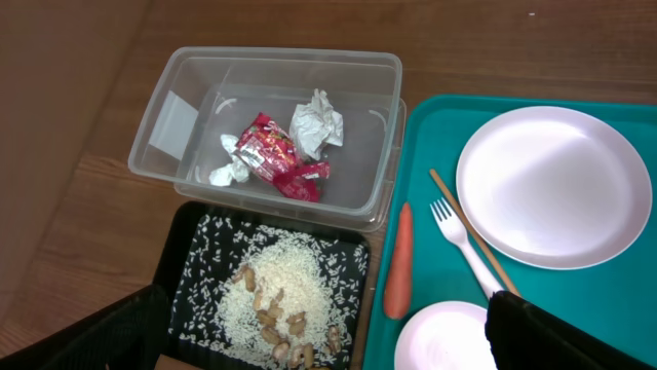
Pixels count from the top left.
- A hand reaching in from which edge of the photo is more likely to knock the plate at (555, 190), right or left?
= right
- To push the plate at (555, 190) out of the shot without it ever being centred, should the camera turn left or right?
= left
